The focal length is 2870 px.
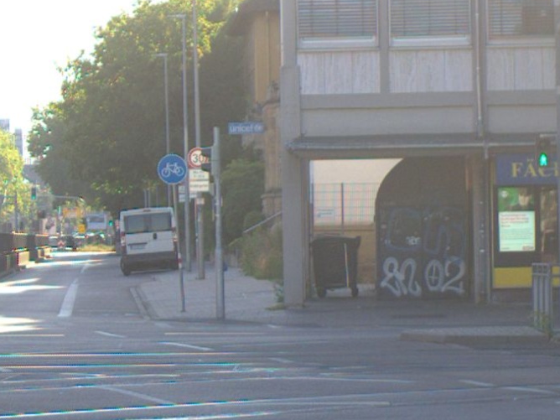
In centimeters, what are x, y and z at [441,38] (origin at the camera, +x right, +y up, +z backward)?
(308, 324, -5523)

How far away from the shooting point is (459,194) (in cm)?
5845

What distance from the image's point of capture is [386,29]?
55204 mm

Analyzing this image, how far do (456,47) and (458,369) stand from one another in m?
26.1

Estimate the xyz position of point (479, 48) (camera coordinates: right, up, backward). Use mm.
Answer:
(3787, 3061, -55181)

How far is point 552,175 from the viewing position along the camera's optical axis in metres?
53.5

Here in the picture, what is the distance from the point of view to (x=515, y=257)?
55.1 meters

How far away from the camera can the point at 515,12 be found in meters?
55.2

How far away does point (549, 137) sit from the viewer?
53335 millimetres

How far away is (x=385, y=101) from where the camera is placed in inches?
2174

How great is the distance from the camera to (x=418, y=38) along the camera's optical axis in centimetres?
5525

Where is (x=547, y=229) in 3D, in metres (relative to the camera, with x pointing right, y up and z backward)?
(5.09, -0.37, -55.20)

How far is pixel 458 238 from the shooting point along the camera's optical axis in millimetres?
58449
